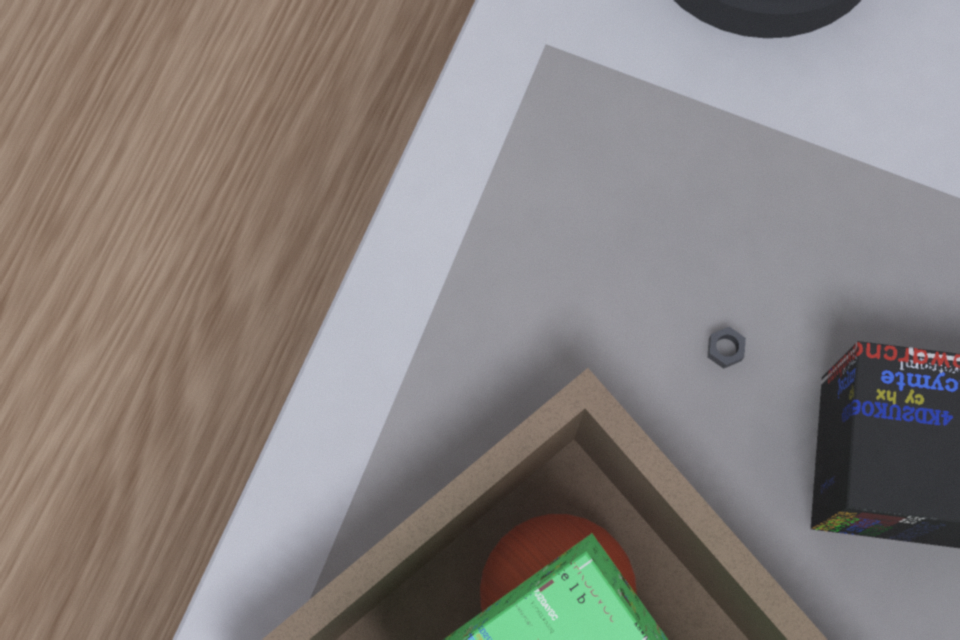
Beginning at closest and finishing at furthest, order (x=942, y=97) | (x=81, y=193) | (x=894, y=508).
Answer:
(x=894, y=508) → (x=942, y=97) → (x=81, y=193)

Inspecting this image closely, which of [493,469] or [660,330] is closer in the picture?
[493,469]

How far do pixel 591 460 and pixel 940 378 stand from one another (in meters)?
0.159

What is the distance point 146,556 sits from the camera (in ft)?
4.794

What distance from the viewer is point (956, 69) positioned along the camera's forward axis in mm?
771

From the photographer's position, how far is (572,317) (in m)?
0.738

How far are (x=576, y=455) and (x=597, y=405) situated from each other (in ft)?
0.238

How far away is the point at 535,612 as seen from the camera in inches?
20.90

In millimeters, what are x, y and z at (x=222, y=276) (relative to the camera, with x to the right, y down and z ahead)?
(-251, -42, 1530)

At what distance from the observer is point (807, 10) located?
29.30 inches

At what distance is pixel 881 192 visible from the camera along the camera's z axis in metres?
0.754

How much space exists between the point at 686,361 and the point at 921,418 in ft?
0.395

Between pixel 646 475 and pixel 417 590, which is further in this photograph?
pixel 417 590

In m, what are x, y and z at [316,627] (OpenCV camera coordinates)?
(-0.065, 0.123, 0.627)

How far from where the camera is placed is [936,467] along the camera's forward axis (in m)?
0.647

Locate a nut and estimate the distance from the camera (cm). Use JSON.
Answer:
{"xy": [732, 337], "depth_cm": 72.9}

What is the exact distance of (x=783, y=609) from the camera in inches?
24.80

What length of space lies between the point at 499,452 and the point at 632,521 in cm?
9.7
